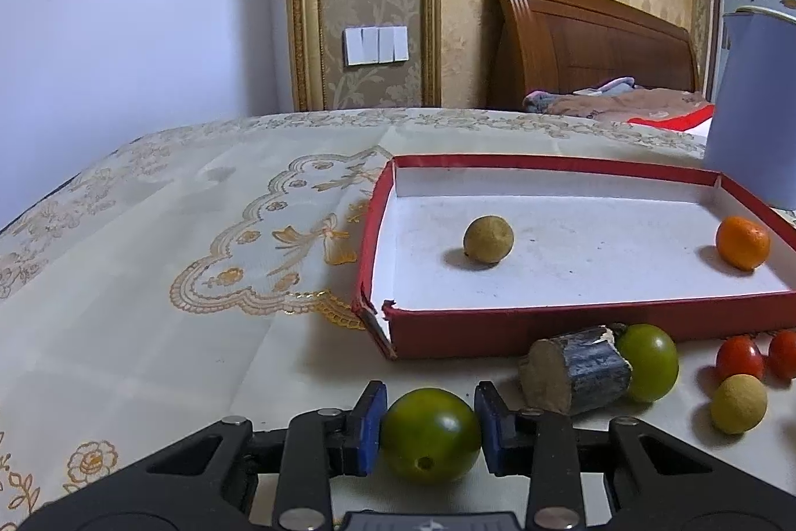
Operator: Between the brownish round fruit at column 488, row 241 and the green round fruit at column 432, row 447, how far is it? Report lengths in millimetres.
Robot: Approximately 154 mm.
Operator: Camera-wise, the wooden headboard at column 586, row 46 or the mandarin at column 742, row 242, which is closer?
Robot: The mandarin.
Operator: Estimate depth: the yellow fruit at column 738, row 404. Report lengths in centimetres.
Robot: Approximately 14.8 cm.
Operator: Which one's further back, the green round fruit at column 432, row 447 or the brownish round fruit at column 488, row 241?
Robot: The brownish round fruit.
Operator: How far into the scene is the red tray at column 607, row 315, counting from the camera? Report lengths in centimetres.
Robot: Approximately 18.0 cm.
